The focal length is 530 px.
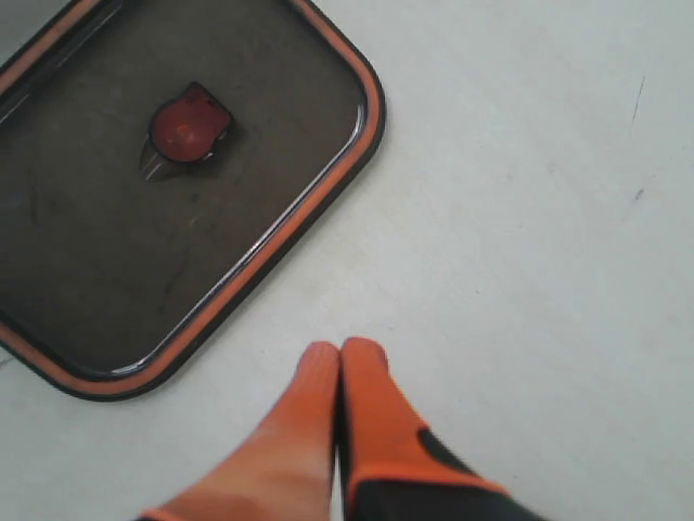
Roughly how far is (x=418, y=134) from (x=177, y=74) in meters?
0.13

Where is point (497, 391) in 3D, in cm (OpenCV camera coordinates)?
(8.6, 8.8, 30.6)

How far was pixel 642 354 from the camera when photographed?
323 mm

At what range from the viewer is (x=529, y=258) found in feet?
1.02

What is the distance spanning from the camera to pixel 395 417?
8.4cm

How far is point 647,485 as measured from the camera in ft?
1.06

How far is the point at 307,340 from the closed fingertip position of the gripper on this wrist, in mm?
169

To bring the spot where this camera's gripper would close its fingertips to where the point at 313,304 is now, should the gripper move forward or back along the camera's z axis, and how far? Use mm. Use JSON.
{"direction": "forward", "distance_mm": 167}

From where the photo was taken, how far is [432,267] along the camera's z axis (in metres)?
0.30

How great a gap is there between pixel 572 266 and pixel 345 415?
0.839 feet

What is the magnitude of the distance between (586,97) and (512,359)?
0.521 ft

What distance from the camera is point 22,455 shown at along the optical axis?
0.852ft

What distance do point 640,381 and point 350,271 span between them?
18.9 centimetres

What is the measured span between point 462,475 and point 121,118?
25.0cm

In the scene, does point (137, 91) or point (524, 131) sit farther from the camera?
point (524, 131)

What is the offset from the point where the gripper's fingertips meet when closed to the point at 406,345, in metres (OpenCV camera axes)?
(0.034, 0.028, 0.176)

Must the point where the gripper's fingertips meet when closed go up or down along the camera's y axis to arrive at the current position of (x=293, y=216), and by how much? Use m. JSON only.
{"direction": "up", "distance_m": 0.042}

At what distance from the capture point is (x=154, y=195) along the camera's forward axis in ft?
0.88

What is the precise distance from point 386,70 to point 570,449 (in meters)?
0.24

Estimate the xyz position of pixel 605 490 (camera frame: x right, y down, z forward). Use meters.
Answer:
(0.153, 0.149, 0.318)

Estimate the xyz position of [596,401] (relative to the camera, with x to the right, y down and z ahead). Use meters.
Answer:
(0.148, 0.097, 0.317)

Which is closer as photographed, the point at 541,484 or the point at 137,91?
the point at 137,91

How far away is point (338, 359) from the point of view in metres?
0.10

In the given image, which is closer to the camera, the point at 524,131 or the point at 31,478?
the point at 31,478

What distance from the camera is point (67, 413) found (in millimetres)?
264
